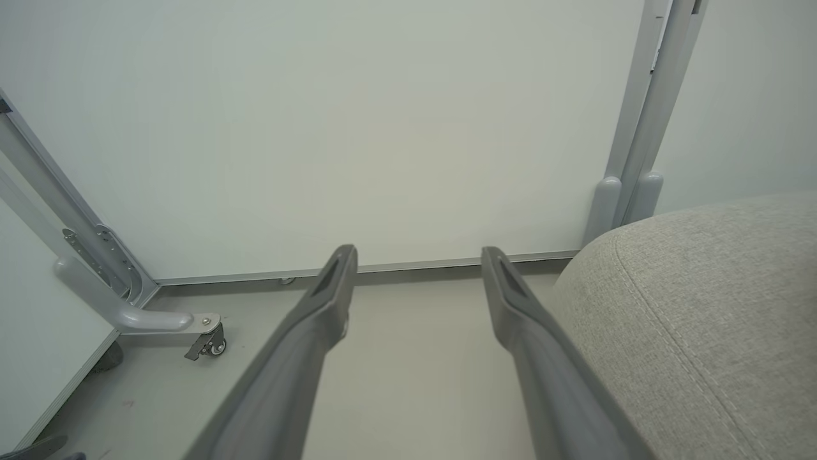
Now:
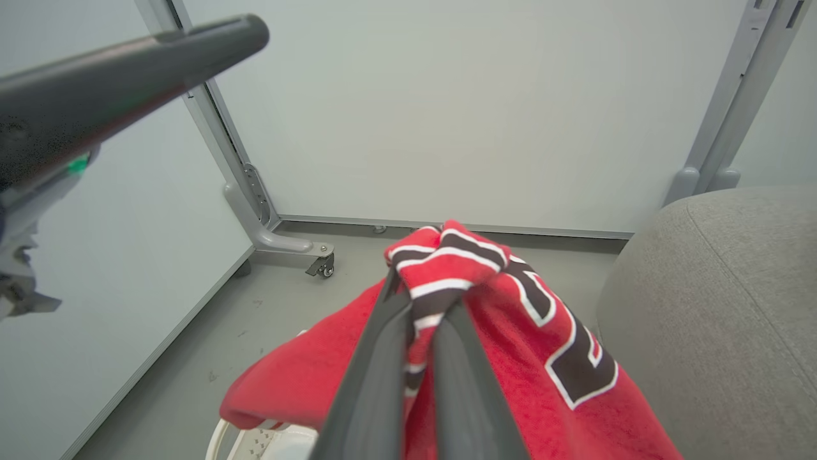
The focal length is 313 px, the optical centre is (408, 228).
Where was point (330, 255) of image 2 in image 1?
[217, 328]
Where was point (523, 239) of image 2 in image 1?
[455, 272]
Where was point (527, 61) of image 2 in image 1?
[411, 72]
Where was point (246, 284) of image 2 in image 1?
[116, 378]
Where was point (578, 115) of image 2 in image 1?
[482, 132]
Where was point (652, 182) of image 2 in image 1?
[573, 196]
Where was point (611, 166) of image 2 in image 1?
[527, 184]
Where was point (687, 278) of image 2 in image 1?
[631, 367]
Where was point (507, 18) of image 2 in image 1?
[377, 22]
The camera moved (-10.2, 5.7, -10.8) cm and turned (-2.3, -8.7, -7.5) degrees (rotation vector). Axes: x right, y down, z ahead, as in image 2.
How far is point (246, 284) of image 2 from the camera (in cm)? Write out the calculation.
In image 1: (116, 378)
Lens distortion: too large to triangulate
Depth by eye ~ 79.6 cm
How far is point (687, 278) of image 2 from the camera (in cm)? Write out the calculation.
In image 1: (631, 367)
Lens distortion: small
Without the rotation = (631, 367) rotated by (2.3, 8.7, 7.5) degrees = (683, 403)
Disparity in y = 403 - 278 = 125 px
Pixels from centre = 403 - 228 = 175 px
Depth = (focal length * move down - pixels from centre * move ahead) / disparity = (313 * 5.7 - 175 * (-10.8)) / 125 = (1784.1 - (-1890)) / 125 = 3674.1 / 125 = 29.4 cm
